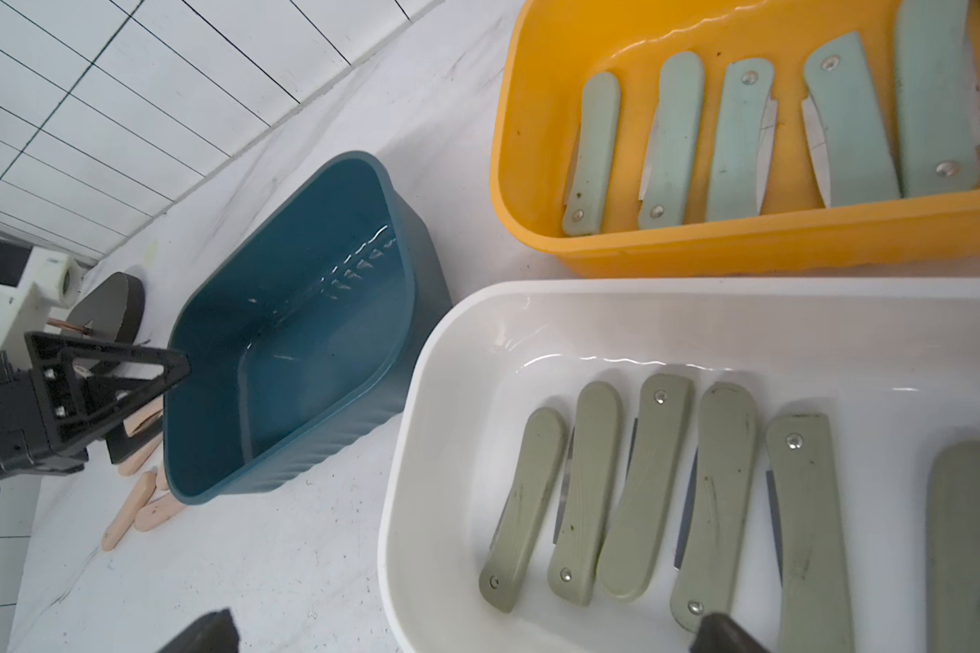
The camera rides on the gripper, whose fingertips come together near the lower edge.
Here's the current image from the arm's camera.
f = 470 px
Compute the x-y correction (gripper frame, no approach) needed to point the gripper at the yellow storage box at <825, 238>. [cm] right: 12.6 and up: 5.4
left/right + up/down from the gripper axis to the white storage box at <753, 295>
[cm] right: 10.0 and up: 3.7
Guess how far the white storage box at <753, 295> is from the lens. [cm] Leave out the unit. 16.3
